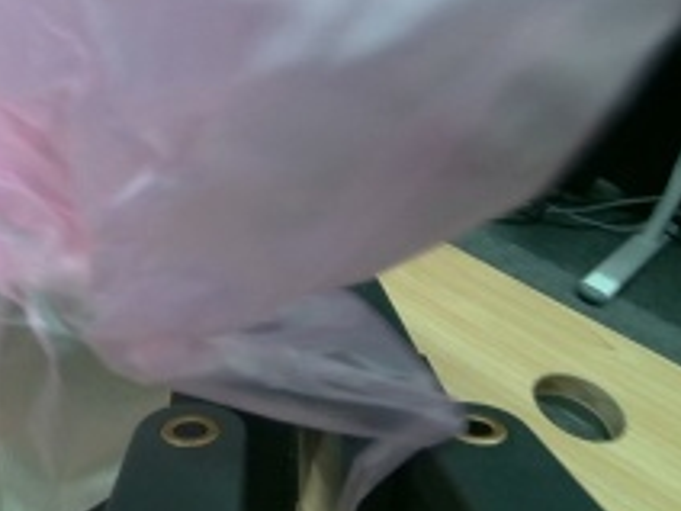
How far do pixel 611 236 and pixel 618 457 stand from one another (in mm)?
1636

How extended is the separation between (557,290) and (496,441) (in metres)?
1.660

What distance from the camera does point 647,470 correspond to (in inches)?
14.70

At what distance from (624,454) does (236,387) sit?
34.5cm

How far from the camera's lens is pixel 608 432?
397 mm

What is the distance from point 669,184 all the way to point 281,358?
1.893 meters

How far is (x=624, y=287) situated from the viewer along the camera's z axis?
173.1 centimetres

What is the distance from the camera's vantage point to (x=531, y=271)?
1.709 meters

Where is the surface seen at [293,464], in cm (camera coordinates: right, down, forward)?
(-0.5, 2.3, 7.8)

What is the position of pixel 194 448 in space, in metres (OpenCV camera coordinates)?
(-0.015, 0.019, 0.068)

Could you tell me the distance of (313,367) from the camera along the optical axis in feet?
0.268

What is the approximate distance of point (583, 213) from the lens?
1.949 metres

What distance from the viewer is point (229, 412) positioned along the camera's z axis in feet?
0.241

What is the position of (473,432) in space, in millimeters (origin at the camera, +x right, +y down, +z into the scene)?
(13, 18, 75)

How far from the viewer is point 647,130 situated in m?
1.863

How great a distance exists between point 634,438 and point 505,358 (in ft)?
0.247

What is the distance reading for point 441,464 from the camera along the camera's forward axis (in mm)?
68
